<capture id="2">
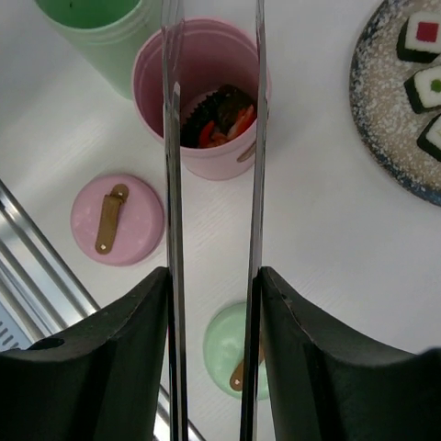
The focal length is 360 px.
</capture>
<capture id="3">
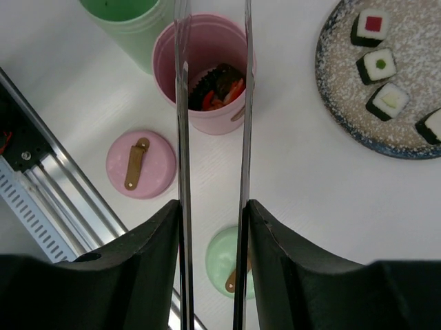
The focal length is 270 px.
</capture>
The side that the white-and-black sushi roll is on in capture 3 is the right.
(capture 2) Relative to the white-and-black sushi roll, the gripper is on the left.
